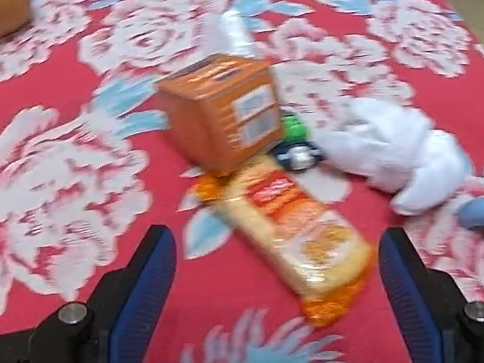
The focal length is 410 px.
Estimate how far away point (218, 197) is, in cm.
20.3
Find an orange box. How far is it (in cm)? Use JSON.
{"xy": [219, 104], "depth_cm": 18.5}
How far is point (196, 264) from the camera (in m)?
0.184
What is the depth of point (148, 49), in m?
0.289
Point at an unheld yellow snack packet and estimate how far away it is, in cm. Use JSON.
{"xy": [317, 252], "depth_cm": 17.4}
